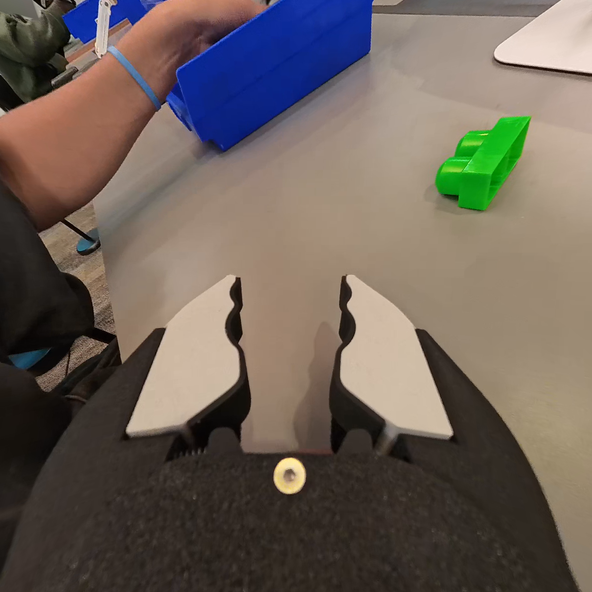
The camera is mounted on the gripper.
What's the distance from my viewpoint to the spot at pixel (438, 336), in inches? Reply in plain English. 6.5 in.
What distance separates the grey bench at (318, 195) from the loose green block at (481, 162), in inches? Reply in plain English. ~5.3 in
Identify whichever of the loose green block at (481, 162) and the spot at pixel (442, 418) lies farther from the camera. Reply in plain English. The loose green block at (481, 162) is deeper.
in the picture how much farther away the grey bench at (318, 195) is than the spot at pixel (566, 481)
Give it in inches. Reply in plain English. I'd say 5.8 in.
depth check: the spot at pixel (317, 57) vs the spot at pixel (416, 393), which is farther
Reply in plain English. The spot at pixel (317, 57), I'd say.
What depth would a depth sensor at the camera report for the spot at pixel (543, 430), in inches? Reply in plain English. That's 5.0 in.
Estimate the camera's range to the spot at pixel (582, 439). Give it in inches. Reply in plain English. Looks like 4.8 in.
